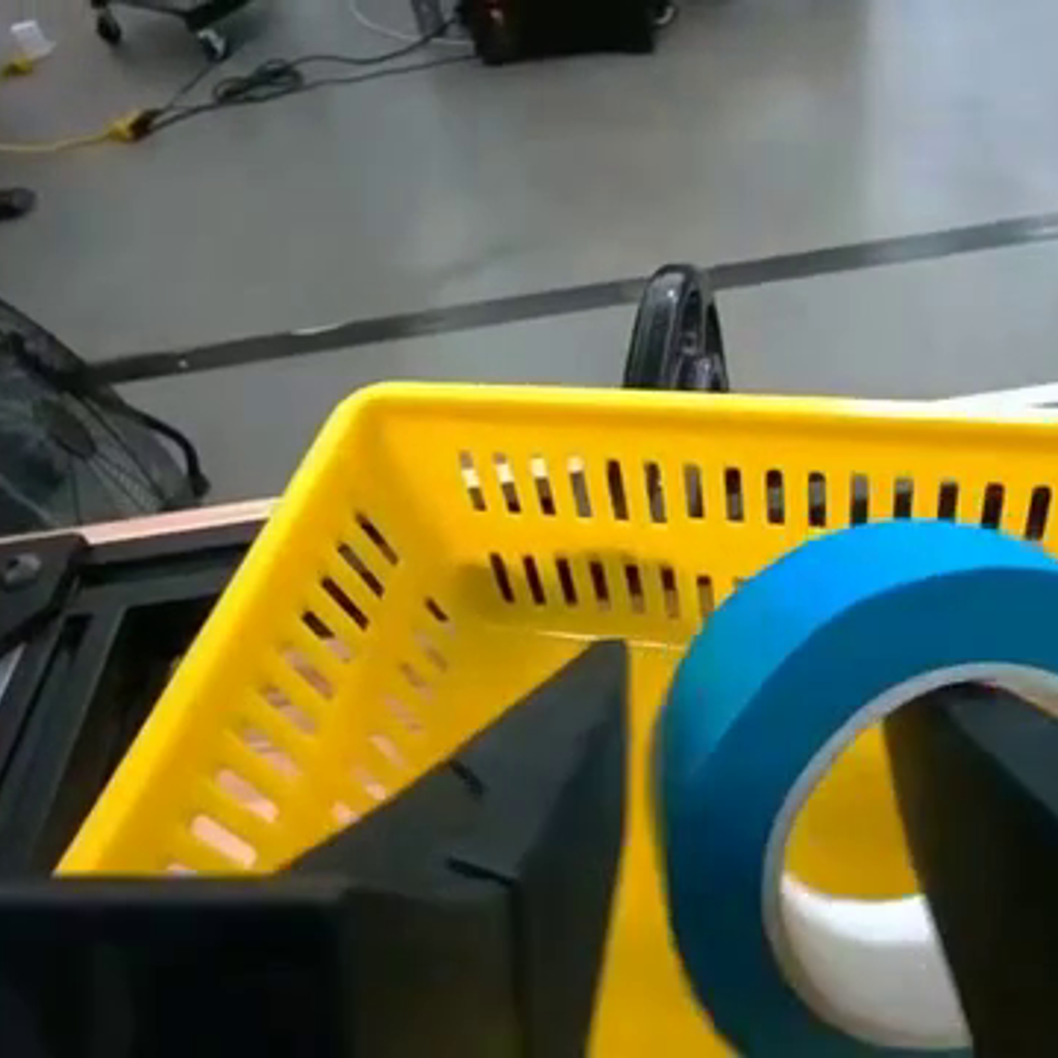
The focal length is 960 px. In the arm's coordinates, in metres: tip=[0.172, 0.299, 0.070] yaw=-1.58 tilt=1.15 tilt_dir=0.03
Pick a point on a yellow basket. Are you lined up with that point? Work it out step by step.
Yellow basket: at (433, 468)
Spot straight below the gripper: (762, 703)
Error right in the image ≈ -0.058 m
Error up in the image ≈ 0.073 m
Image right, in the arm's axes = (cos(yaw), sin(yaw)) = (cos(-1.58), sin(-1.58)) = (-0.009, -1.000)
Image up, in the arm's axes = (-sin(yaw), cos(yaw)) = (1.000, -0.009)
Move = error right × image right + error up × image up = -0.058 × (-0.009, -1.000) + 0.073 × (1.000, -0.009) = (0.074, 0.057) m
Goal = tip + move = (0.172, 0.299) + (0.074, 0.057) = (0.246, 0.356) m
Length of the move = √(0.074² + 0.057²) = 0.093 m
Lined up (within 0.02 m)? 0.093 ≥ 0.02, so no
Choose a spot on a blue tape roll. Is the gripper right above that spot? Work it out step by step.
Blue tape roll: at (962, 601)
Spot straight below the gripper: (762, 703)
Error right in the image ≈ 0.018 m
Error up in the image ≈ -0.008 m (measured in the arm's xy plane; from this camera angle, the point appears above the landing spot)
Image right, in the arm's axes = (cos(yaw), sin(yaw)) = (cos(-1.58), sin(-1.58)) = (-0.009, -1.000)
Image up, in the arm's axes = (-sin(yaw), cos(yaw)) = (1.000, -0.009)
Move = error right × image right + error up × image up = 0.018 × (-0.009, -1.000) + (-0.008) × (1.000, -0.009) = (-0.008, -0.018) m
Goal = tip + move = (0.172, 0.299) + (-0.008, -0.018) = (0.164, 0.281) m
Length of the move = √((-0.008)² + (-0.018)²) = 0.01970 m
Lined up (within 0.02 m)? 0.01970 < 0.02, so yes
